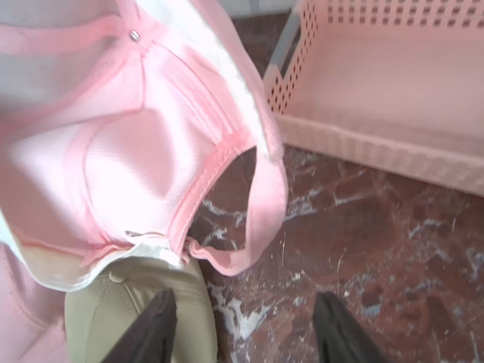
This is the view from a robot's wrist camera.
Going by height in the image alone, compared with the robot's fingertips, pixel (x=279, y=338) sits lower.
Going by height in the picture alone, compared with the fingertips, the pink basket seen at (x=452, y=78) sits higher.
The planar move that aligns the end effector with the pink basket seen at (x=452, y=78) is 250 mm to the right and 18 mm up.
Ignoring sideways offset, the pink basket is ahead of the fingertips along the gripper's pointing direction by 261 mm.
